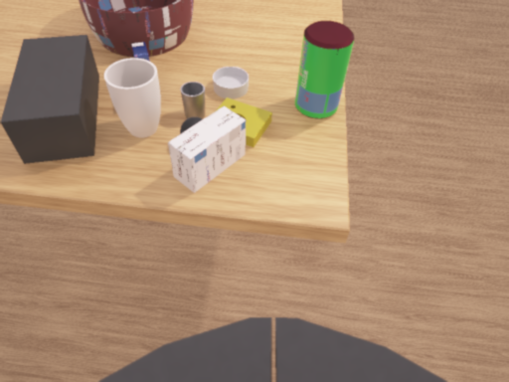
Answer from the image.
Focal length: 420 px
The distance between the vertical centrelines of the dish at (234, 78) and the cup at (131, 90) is 155 mm.
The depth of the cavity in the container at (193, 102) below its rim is 42 mm.
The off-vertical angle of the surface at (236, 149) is 0 degrees.
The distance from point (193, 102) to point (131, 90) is 98 mm.
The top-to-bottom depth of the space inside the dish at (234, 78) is 16 mm.
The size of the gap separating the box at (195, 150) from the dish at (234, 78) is 92 mm.
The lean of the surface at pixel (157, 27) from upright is 5 degrees.
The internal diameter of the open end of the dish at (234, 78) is 53 mm.
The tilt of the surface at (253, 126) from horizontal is 0 degrees.
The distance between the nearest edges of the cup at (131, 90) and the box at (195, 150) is 69 mm.
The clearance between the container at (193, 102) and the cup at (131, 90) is 30 mm.
